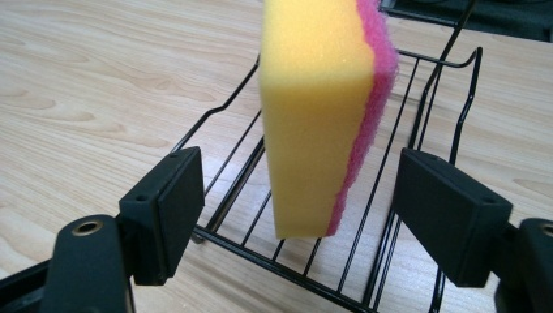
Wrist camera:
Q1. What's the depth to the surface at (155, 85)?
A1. From the viewpoint of this photo, the surface at (155, 85) is 27 cm away.

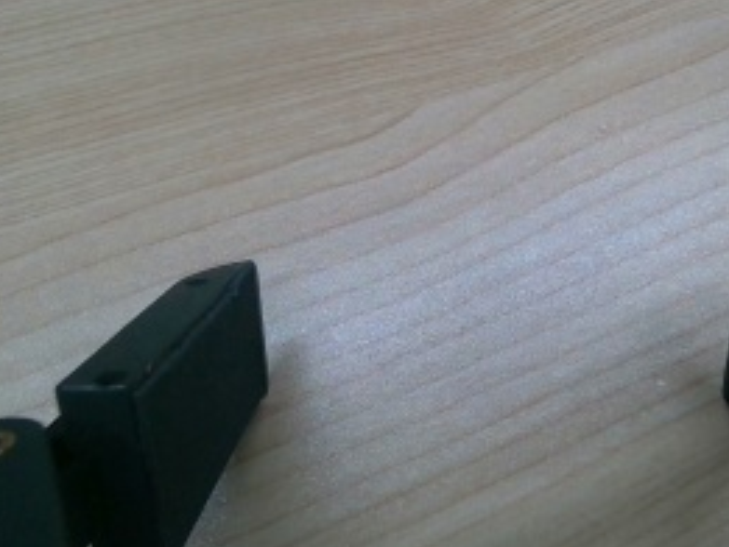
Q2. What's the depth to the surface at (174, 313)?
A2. From the viewpoint of this photo, the surface at (174, 313) is 8 cm away.

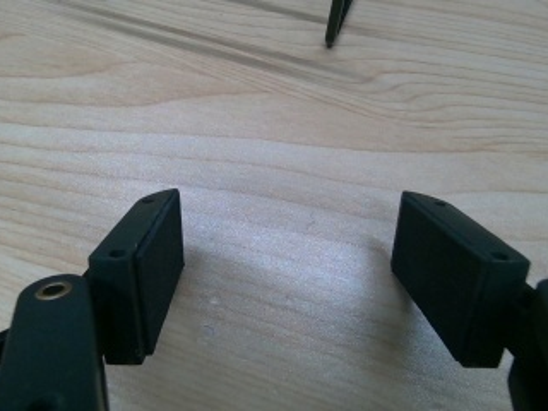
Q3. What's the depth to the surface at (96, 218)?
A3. From the viewpoint of this photo, the surface at (96, 218) is 11 cm away.

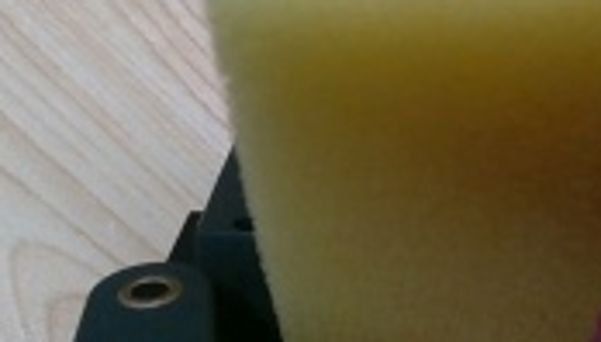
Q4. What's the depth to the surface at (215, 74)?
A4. From the viewpoint of this photo, the surface at (215, 74) is 17 cm away.

